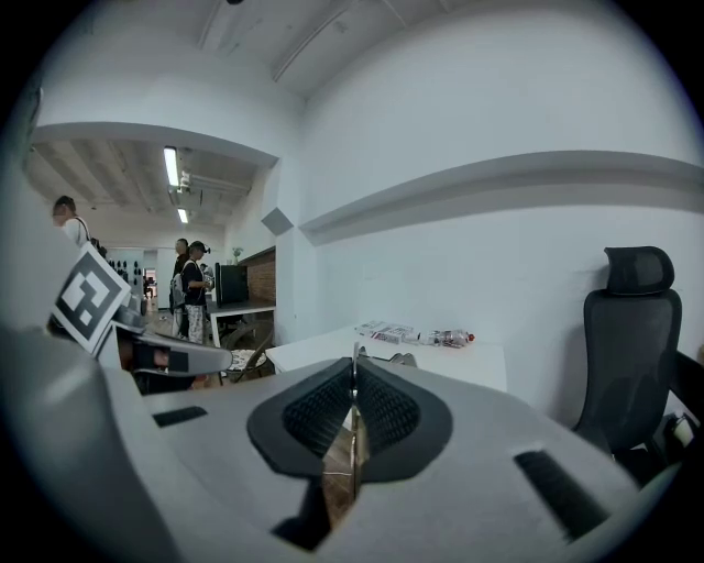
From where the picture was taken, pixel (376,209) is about 38.1 in away.
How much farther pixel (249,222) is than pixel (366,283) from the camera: 65.6 in.
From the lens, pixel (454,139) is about 19.6 in away.
